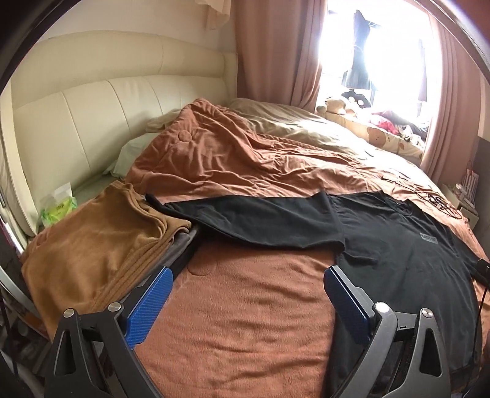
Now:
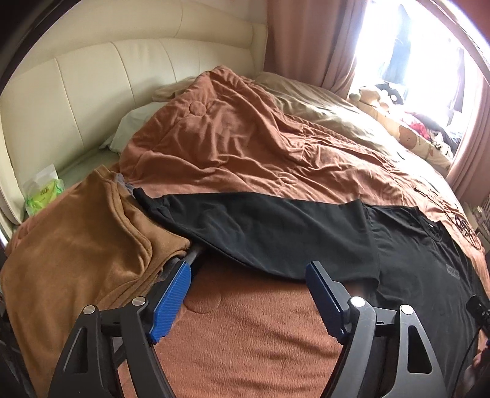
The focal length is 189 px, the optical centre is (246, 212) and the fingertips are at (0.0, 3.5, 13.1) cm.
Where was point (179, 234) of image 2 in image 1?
[183, 218]
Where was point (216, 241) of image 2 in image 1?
[209, 223]
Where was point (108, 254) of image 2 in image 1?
[132, 234]
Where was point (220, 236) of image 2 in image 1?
[213, 221]
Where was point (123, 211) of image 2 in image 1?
[141, 208]
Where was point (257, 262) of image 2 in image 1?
[241, 237]
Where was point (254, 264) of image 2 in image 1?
[240, 237]
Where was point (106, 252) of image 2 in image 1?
[130, 233]
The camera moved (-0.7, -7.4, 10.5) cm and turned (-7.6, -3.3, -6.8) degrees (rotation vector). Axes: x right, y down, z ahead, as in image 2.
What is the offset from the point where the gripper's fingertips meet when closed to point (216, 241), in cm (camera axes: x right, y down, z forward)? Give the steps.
Same point in image 1: (209, 223)
Lens distortion: small
Corrected for the turn = (209, 223) rotated by (7.6, 3.3, 6.8) degrees = (221, 194)
Parallax in y = 194 - 241 = -47 px
Pixels from centre = 194 - 212 = -18 px
Depth = (focal length × move down - pixels from centre × move ahead) / parallax = (189 × (-7.4) - (-18) × 10.5) / (-47) = (-1398.6 - (-189)) / (-47) = -1209.6 / (-47) = 25.7 cm
Right of the camera = (x - centre x) × depth / focal length = (216 - 246) × 25.7 / 189 = -4.1 cm
Down from the camera = (y - centre y) × depth / focal length = (241 - 212) × 25.7 / 189 = 3.9 cm
Offset = (right, down, depth) - fingertips = (-4.1, 3.9, 25.7) - (0.0, 3.5, 13.1) = (-4.1, 0.4, 12.6) cm
Between the fingers? no
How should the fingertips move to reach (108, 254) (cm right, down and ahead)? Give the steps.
Same point in image 1: (132, 234)
Lens distortion: too large to triangulate
Depth by eye ≈ 18.7 cm
Right of the camera ≈ -17.4 cm
Down from the camera ≈ 5.3 cm
Offset = (right, down, depth) - fingertips = (-17.4, 5.3, 18.7) - (0.0, 3.5, 13.1) = (-17.4, 1.8, 5.6) cm
Between the fingers? no
